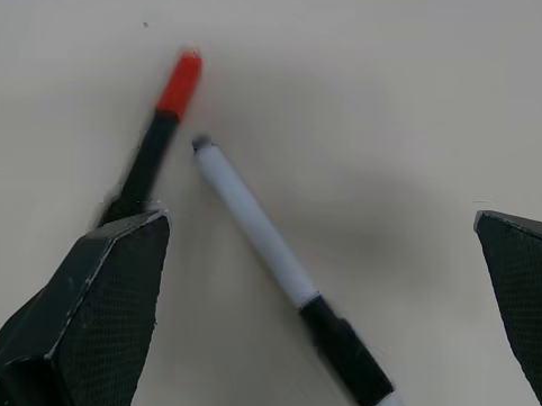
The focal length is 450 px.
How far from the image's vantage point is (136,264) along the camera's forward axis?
0.083 m

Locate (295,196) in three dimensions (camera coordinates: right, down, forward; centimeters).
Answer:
(0.8, -0.2, 15.5)

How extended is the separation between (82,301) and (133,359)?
0.067 feet

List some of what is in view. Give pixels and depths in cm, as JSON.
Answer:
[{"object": "red marker", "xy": [166, 123], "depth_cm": 15.9}, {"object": "white marker", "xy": [283, 263], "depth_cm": 14.3}]

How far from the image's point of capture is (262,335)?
134 millimetres

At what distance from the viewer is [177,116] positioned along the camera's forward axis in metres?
0.163

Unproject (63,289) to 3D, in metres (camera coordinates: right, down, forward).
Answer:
(-0.030, 0.013, 0.065)

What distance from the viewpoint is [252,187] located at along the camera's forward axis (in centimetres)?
15.6

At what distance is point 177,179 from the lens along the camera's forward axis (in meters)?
0.157

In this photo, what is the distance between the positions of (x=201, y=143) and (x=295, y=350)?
0.080 metres

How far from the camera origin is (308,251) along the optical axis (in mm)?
146

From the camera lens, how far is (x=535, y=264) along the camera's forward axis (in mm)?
77

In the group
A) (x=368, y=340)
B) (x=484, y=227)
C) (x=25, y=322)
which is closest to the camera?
(x=25, y=322)

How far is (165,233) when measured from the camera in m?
0.104

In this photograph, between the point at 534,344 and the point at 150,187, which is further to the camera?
the point at 150,187

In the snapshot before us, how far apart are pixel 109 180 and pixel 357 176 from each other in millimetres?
87

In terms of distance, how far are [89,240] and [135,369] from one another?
0.081ft

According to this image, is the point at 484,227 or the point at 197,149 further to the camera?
the point at 197,149
